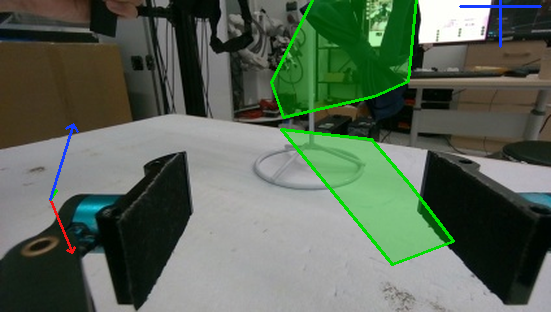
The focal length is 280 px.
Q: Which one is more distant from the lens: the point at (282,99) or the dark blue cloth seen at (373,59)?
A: the point at (282,99)
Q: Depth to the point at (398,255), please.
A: around 7.8 inches
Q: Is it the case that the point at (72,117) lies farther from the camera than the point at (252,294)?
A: yes
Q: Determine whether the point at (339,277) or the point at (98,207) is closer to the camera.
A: the point at (98,207)
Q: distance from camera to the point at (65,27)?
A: around 70.8 inches
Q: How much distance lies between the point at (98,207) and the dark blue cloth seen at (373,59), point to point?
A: around 8.9 inches
